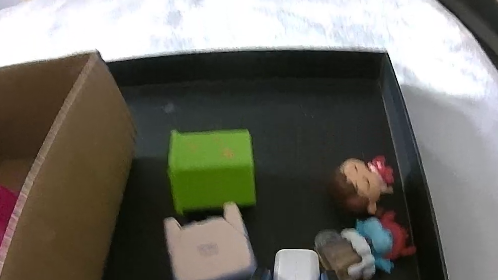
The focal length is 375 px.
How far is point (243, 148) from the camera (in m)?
0.201
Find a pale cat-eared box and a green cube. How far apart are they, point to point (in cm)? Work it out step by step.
Pale cat-eared box: at (207, 258), depth ≈ 16.4 cm
Green cube: at (210, 174), depth ≈ 19.2 cm
Difference in the image plane ≈ 3.9 cm
Depth difference = 19.2 − 16.4 = 2.8 cm
Distance = √(difference in the image plane² + depth difference²) = √(3.9² + 2.8²) = 4.8 cm
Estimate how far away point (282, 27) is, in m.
0.366
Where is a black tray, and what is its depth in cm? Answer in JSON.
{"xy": [286, 96], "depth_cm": 28.5}
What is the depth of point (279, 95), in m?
0.286
